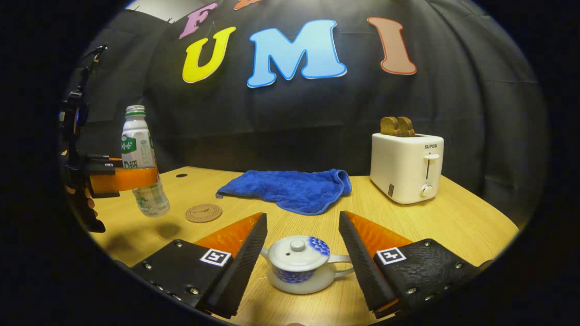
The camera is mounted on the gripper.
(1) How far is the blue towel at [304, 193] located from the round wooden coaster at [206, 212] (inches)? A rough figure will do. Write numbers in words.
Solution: nine inches
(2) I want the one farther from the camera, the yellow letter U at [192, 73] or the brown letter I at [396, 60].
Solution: the yellow letter U
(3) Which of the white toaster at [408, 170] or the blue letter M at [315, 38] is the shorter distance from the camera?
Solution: the white toaster
